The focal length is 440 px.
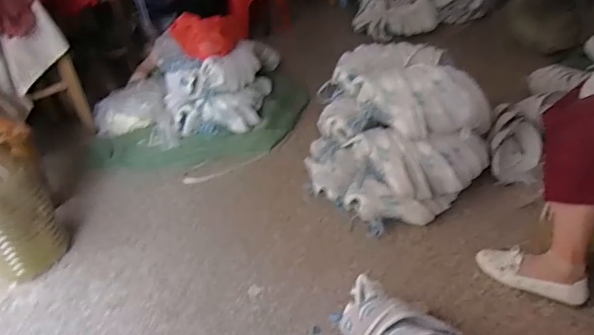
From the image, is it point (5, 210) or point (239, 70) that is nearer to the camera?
point (5, 210)

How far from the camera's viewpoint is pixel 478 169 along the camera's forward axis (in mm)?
1271

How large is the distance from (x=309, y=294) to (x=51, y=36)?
3.665ft

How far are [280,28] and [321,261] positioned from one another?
1655mm

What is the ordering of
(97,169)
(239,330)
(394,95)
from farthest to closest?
1. (97,169)
2. (394,95)
3. (239,330)

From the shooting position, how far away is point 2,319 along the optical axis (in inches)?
41.45

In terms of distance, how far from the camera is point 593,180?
847mm

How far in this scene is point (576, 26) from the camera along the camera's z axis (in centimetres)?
186.3

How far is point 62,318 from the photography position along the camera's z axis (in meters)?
1.047

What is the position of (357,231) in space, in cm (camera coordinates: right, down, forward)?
(17.1, 18.1, 123.9)

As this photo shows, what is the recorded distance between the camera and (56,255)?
117.4 centimetres

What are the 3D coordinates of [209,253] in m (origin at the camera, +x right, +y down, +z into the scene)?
(-0.239, 0.235, 1.200)

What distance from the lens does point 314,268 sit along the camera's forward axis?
1.125 m

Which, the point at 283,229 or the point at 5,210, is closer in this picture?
the point at 5,210

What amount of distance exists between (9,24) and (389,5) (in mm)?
1803

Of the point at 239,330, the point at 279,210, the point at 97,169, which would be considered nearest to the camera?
the point at 239,330

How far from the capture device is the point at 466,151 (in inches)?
48.75

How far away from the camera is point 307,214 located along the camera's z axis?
4.258ft

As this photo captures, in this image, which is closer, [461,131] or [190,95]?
[461,131]

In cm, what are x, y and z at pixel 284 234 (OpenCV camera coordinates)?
(-3.6, 19.0, 124.0)

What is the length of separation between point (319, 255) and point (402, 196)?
0.888ft

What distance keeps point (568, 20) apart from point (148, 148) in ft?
5.814

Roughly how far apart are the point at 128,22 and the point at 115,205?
1.032 meters
